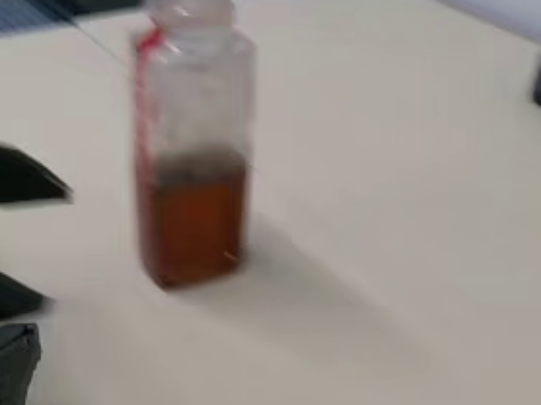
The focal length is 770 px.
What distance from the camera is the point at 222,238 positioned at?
40.9 centimetres

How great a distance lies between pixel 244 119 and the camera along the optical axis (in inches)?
14.86

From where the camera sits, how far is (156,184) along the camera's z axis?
373 millimetres

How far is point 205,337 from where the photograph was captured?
0.39m

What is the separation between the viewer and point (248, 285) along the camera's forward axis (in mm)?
426

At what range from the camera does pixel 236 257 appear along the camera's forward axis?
16.69 inches

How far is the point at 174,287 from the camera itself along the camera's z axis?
1.361ft
